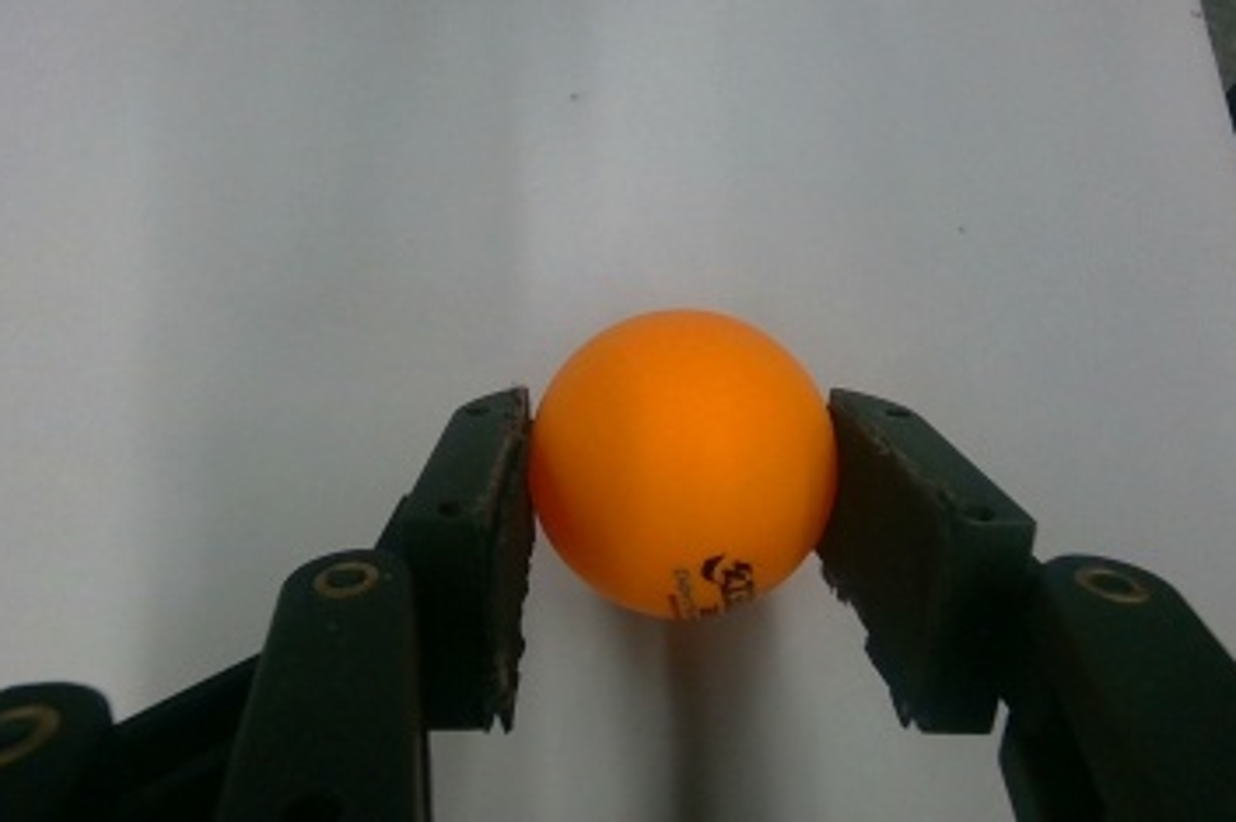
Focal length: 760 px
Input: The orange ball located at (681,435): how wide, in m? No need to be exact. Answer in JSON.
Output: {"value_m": 0.03}
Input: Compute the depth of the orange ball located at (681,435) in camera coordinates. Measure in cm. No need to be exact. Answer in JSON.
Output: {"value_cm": 8}
